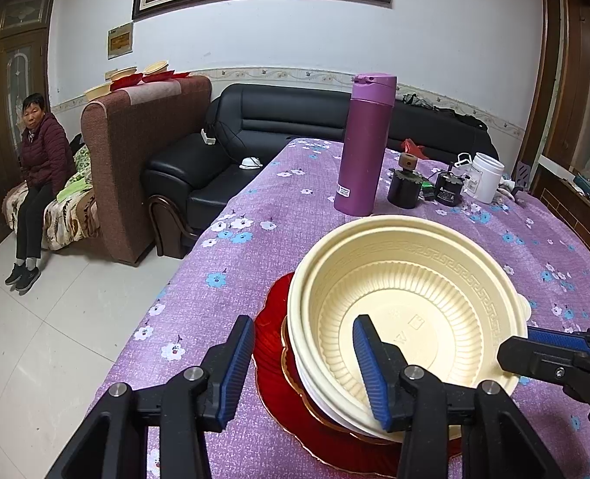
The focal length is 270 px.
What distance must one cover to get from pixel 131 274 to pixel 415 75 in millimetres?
2135

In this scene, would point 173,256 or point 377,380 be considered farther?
point 173,256

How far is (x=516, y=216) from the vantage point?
50.0 cm

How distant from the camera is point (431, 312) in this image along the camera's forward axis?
0.167m

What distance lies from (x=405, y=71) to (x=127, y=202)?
1828 mm

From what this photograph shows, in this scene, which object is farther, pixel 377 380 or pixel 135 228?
pixel 135 228

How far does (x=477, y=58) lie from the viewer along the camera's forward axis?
3.905ft

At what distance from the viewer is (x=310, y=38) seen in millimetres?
1384

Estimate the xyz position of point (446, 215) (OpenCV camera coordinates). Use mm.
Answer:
(290, -49, 450)

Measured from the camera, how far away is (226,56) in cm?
151.0

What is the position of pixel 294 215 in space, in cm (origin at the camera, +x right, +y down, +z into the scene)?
(-0.1, -3.5, 38.6)

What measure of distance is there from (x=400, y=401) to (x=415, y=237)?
136mm

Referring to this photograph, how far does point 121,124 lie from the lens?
0.923 metres

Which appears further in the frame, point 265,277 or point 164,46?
point 164,46

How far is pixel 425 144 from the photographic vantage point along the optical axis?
54.97 inches

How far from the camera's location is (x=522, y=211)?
20.69 inches

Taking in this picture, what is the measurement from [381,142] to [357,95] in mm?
77

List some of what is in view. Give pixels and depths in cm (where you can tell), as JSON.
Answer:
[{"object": "black jar", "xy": [405, 185], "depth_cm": 43.5}, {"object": "woman", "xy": [38, 163]}, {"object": "small black motor", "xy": [450, 187], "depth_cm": 47.2}, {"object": "purple thermos", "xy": [366, 146], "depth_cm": 35.2}, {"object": "white jar", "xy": [485, 176], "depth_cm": 50.0}]
